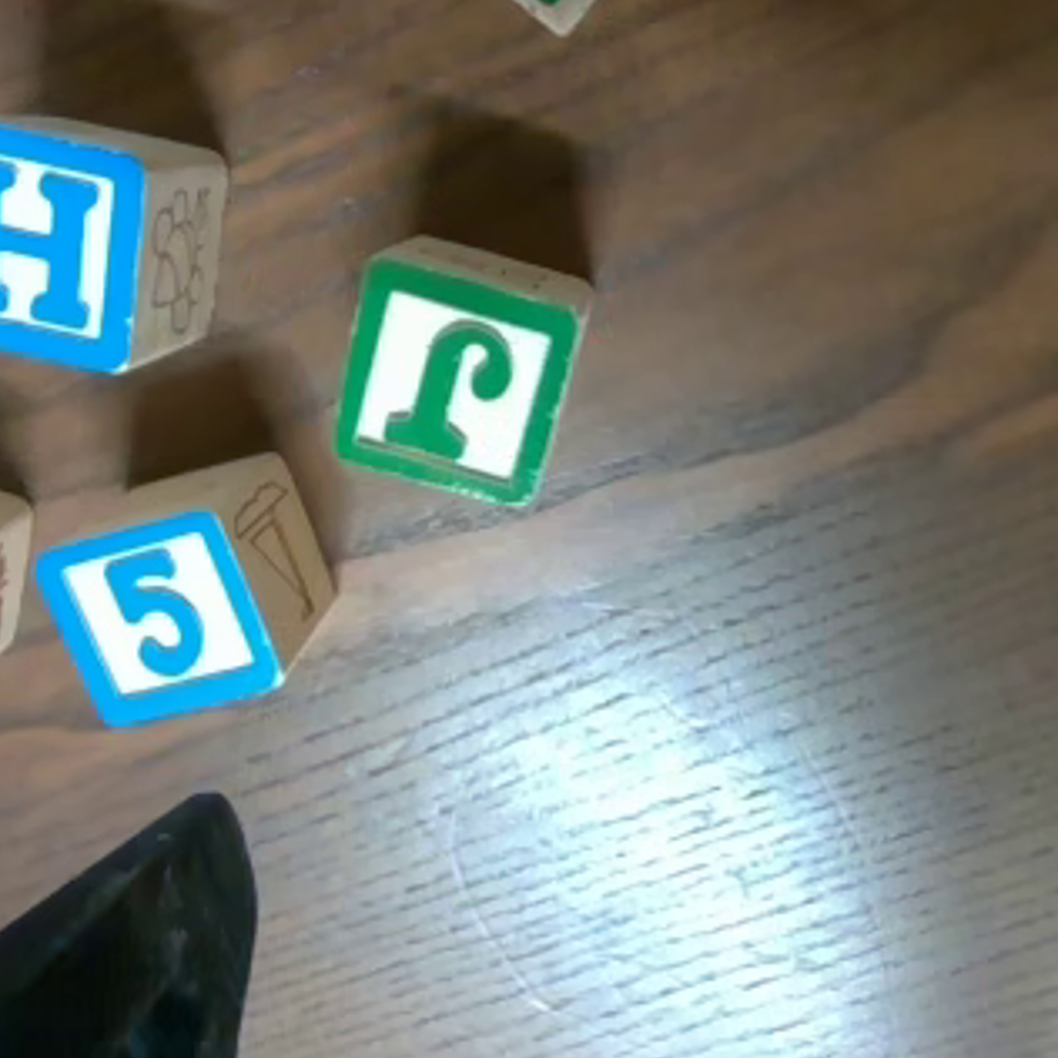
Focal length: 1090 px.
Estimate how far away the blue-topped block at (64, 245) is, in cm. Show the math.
Actual size ≈ 3.2 cm
Edges: (50, 358), (79, 126)
Size in the image = √((79 − 50)² + (358 − 126)²) = 234 px
Depth = focal length × actual size ÷ size in the image = 1090 × 3.2 ÷ 234 = 14.9 cm
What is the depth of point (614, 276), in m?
0.177
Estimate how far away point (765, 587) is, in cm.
19.3
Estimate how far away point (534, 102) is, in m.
0.169
